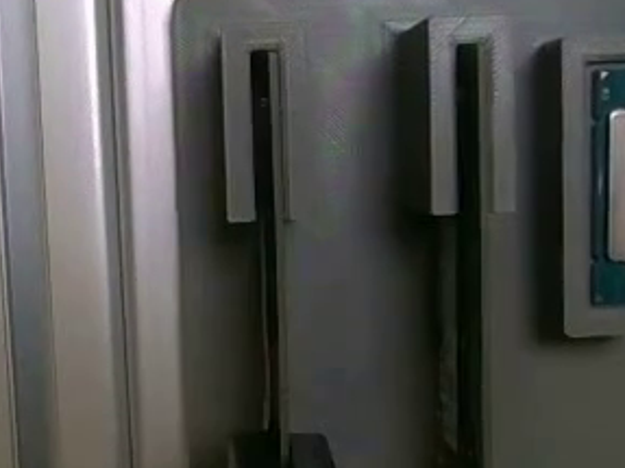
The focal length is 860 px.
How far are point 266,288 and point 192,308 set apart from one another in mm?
18

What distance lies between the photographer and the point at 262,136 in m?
0.17

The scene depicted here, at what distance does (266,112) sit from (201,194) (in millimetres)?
25

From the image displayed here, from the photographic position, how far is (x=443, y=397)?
181mm

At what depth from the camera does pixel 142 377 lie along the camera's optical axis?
182 mm

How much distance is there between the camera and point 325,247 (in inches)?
7.00

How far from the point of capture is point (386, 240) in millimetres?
179

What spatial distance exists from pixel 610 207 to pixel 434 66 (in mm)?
44

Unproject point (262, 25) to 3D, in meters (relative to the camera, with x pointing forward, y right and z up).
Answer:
(0.173, -0.010, 0.042)

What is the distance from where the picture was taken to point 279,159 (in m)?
0.16

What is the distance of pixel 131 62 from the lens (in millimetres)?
177

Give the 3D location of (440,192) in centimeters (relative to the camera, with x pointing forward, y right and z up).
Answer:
(16.3, 2.3, 0.8)

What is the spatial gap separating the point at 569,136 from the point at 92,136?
0.313 feet

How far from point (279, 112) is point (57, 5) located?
5.6 cm

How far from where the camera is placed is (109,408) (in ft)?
0.60

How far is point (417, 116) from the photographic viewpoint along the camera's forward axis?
16.8 centimetres

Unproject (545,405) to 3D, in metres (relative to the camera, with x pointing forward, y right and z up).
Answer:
(0.186, 0.048, -0.036)

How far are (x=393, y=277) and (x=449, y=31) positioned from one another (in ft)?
0.17
